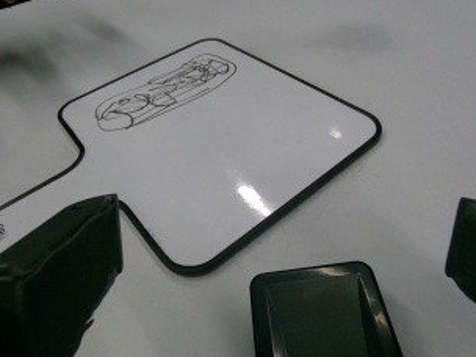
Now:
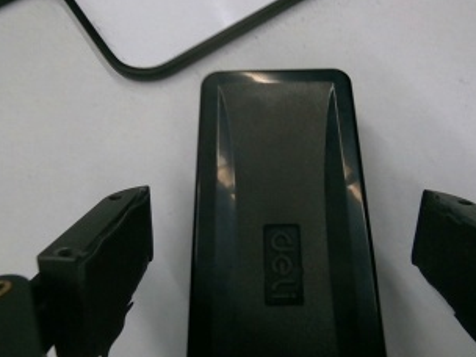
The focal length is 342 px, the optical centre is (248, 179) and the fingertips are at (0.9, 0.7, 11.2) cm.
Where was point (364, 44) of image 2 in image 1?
[373, 223]
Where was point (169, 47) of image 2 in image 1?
[213, 246]
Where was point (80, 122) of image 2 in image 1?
[140, 320]
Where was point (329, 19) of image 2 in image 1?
[339, 205]
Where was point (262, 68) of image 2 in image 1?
[295, 262]
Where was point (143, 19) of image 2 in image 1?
[188, 223]
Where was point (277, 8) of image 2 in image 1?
[296, 202]
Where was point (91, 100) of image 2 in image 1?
[148, 298]
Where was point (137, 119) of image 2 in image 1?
[189, 313]
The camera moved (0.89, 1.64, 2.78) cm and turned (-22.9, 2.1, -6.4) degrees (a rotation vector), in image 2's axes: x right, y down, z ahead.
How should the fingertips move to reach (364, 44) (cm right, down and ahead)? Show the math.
Match in image 1: (373, 223)
Lens distortion: small
Corrected for the turn = (373, 223) rotated by (22.9, -2.1, 6.4) degrees = (363, 98)
Shift in y = 98 - 44 = 54 px
Pixels from centre = 98 - 179 = -81 px
Depth = (focal length * move down - pixels from centre * move ahead) / shift = (342 * 1.64 - (-81) * 2.78) / 54 = (560.88 - (-225.18)) / 54 = 786.06 / 54 = 14.6 cm
Right of the camera = (x - centre x) * depth / focal length = (364 - 248) * 14.6 / 342 = 5.0 cm
Down from the camera = (y - centre y) * depth / focal length = (44 - 179) * 14.6 / 342 = -5.8 cm
Offset = (right, down, depth) - fingertips = (5.0, -5.8, 14.6) - (0.9, 0.7, 11.2) = (4.1, -6.5, 3.4) cm
Between the fingers? no
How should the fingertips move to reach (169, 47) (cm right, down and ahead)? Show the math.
Match in image 1: (213, 246)
Lens distortion: small
Corrected for the turn = (213, 246) rotated by (22.9, -2.1, 6.4) degrees = (200, 103)
Shift in y = 103 - 47 = 56 px
Pixels from centre = 103 - 179 = -76 px
Depth = (focal length * move down - pixels from centre * move ahead) / shift = (342 * 1.64 - (-76) * 2.78) / 56 = (560.88 - (-211.28)) / 56 = 772.16 / 56 = 13.8 cm
Right of the camera = (x - centre x) * depth / focal length = (169 - 248) * 13.8 / 342 = -3.2 cm
Down from the camera = (y - centre y) * depth / focal length = (47 - 179) * 13.8 / 342 = -5.3 cm
Offset = (right, down, depth) - fingertips = (-3.2, -5.3, 13.8) - (0.9, 0.7, 11.2) = (-4.1, -6.0, 2.6) cm
Between the fingers? no
